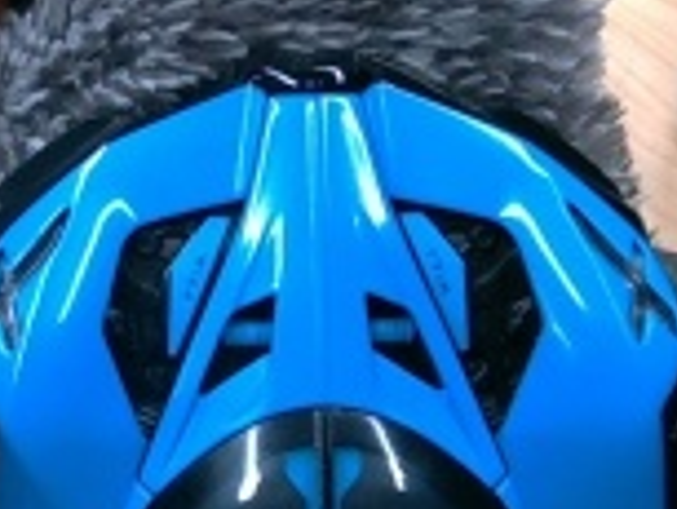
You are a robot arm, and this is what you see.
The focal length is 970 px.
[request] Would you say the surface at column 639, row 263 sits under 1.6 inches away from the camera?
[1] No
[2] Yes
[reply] [1] No
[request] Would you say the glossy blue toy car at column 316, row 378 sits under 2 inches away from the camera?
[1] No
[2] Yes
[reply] [1] No
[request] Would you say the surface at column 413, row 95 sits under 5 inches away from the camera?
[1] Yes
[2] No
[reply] [1] Yes
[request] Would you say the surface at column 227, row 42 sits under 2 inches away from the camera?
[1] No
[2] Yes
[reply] [1] No
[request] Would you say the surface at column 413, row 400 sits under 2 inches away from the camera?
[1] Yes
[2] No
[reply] [2] No
